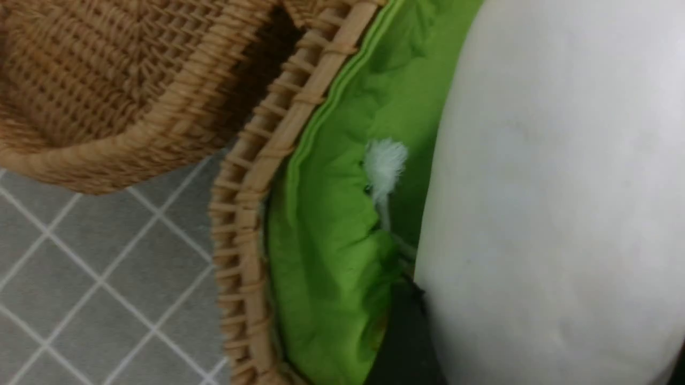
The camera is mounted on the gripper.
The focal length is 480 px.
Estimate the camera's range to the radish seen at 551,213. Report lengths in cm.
9 cm
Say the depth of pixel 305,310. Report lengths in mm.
143 mm
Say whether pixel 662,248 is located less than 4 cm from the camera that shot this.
nope
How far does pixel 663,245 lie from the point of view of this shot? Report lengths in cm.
8 cm
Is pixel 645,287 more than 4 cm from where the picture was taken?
yep
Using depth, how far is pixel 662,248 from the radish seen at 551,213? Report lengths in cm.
2 cm
